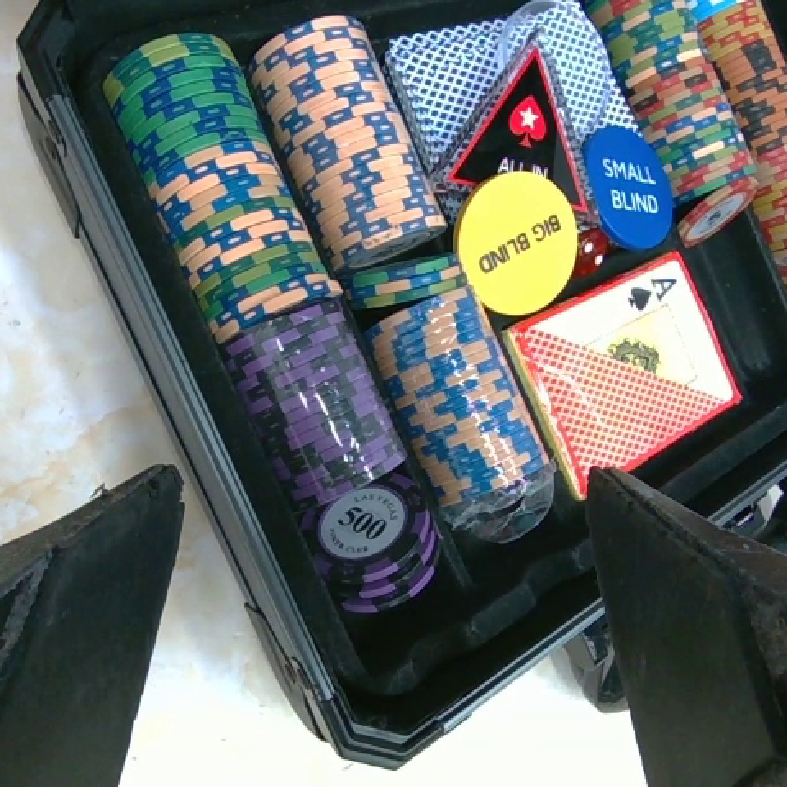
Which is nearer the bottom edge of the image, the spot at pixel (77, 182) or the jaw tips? the jaw tips
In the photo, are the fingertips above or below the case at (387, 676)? above
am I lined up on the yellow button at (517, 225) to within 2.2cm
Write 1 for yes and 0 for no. 0
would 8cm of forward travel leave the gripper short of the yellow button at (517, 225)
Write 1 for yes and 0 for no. 1
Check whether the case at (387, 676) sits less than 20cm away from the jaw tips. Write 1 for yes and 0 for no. 1
